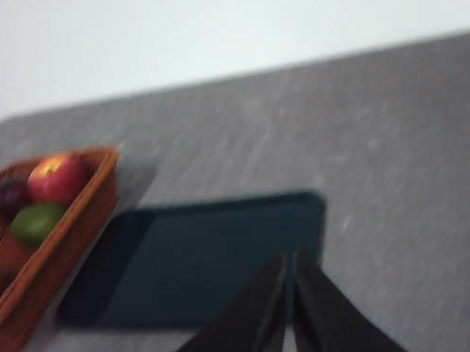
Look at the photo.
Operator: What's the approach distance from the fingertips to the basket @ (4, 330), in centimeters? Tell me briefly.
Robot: Around 19.9 centimeters to go.
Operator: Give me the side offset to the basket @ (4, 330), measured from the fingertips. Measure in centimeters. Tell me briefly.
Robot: My estimate is 25.3 centimeters to the left.
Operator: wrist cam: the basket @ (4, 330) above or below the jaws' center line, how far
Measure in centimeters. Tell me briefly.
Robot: A correction of 20.6 centimeters down.
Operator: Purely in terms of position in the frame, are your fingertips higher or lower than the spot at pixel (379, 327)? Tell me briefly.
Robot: The fingertips are higher in the frame.
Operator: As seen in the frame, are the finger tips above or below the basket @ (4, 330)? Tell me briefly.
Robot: The finger tips appear above the basket @ (4, 330) in the frame.
